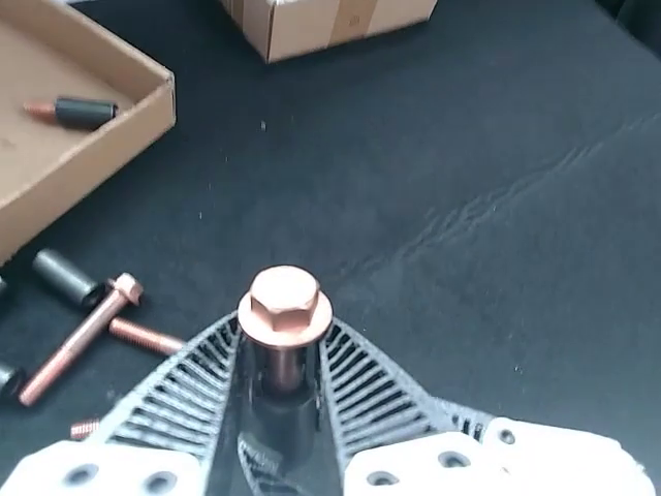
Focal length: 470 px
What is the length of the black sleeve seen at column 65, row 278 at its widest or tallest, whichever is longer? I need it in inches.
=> 1.5 in.
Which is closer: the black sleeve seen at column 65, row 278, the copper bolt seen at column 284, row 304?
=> The copper bolt is closer to the camera.
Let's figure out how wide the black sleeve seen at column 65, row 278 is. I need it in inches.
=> Somewhere near 0.6 in.
